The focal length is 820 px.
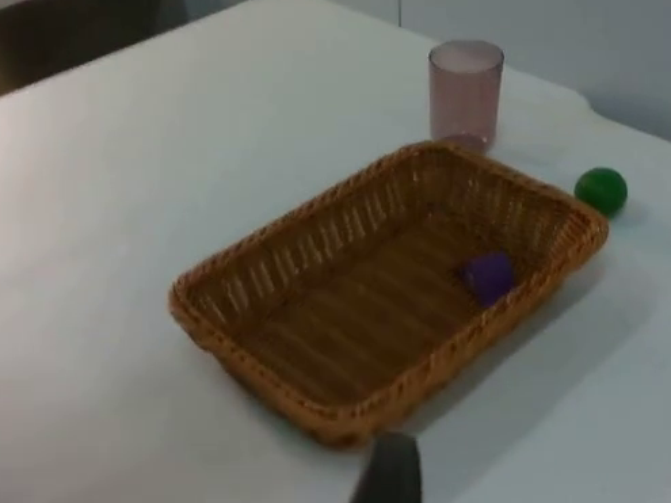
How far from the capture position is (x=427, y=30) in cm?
103.7

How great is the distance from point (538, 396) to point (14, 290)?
0.424 m

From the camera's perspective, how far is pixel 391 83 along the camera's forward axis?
0.941 m

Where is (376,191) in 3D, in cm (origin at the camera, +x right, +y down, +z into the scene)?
(3.4, -5.0, 68.8)

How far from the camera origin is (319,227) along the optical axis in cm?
65.4

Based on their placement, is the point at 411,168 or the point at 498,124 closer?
the point at 411,168

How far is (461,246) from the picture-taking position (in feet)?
2.260

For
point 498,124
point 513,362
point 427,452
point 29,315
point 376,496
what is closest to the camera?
point 376,496

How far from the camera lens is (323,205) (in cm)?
65.3

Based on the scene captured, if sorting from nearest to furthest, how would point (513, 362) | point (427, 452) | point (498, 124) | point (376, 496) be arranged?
point (376, 496)
point (427, 452)
point (513, 362)
point (498, 124)

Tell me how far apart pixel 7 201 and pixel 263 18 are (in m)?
0.462

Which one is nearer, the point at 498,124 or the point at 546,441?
the point at 546,441

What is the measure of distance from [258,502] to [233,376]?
0.110 metres

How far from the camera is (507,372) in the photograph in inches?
22.93

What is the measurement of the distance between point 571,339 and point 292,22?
0.652 metres

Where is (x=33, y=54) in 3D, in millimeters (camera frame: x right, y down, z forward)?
(-495, -322, 1388)

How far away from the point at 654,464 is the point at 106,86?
72.6 cm

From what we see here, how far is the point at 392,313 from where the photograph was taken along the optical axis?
627mm

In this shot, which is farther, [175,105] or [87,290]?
[175,105]

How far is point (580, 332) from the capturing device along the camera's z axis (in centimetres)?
61.0

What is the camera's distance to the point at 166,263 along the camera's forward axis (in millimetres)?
702

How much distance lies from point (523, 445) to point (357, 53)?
2.002 feet

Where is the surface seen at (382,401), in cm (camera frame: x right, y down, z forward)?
(2.8, 9.0, 49.2)
